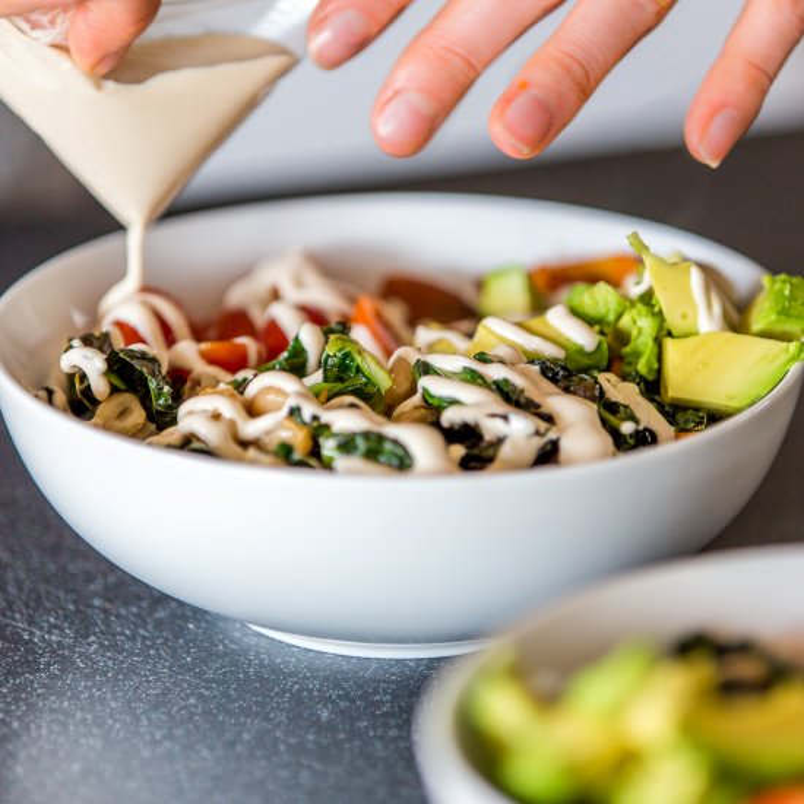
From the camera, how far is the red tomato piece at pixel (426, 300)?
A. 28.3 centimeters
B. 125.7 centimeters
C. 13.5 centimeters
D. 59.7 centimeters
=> D.
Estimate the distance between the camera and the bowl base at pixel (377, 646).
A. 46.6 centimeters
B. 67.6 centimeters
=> A.
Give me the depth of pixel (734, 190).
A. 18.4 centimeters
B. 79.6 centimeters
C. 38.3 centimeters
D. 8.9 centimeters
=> B.
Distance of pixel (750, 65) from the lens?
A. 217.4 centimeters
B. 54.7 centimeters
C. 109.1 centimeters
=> B.
